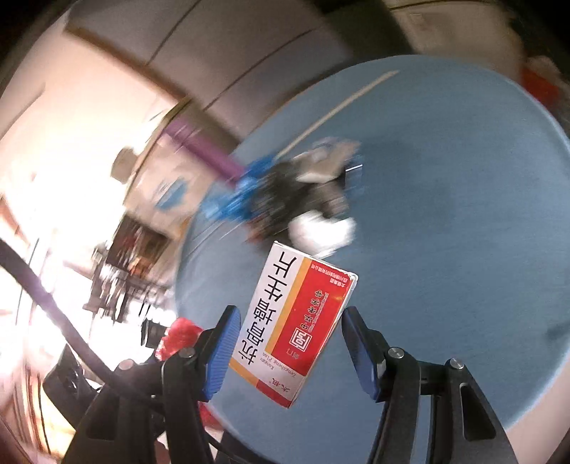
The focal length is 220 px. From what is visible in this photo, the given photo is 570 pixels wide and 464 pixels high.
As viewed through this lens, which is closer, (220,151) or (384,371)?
(384,371)

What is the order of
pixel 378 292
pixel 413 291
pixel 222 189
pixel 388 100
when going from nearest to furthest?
1. pixel 413 291
2. pixel 378 292
3. pixel 388 100
4. pixel 222 189

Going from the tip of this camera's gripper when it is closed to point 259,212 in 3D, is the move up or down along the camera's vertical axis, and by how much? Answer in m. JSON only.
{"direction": "up", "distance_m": 0.087}

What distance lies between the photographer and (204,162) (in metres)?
0.42

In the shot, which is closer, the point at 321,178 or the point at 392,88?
the point at 321,178

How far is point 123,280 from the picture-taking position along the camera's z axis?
2166 mm

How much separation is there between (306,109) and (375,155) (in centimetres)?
31.7

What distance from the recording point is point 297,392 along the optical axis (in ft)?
0.35

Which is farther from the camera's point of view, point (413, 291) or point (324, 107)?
point (324, 107)

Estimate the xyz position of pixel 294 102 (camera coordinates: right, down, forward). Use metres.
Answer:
(0.019, -0.460, 0.562)

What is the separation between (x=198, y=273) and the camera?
1.533 feet

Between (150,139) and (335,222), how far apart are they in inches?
45.73

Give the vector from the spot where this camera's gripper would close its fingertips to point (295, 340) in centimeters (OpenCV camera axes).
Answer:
(0.3, 1.1, -1.7)

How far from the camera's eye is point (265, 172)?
28.2 cm

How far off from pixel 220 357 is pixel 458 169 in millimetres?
291

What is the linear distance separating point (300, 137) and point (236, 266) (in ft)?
0.98

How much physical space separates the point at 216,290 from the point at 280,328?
1.011 ft

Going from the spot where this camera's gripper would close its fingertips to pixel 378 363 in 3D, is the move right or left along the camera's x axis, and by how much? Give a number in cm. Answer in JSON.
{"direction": "right", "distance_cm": 3.3}

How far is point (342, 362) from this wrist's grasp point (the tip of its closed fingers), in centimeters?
11.6

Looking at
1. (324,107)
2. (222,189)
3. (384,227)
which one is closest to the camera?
(384,227)

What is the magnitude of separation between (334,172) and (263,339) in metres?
0.21

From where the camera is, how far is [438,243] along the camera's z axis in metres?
0.18

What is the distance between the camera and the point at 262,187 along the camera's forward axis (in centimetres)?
27.0

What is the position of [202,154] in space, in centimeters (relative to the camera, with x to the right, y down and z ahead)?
(-18.2, -20.7, 41.0)

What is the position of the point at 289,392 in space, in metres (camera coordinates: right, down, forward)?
(0.001, 0.081, 0.108)

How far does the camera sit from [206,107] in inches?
27.36

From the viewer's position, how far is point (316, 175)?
0.26m
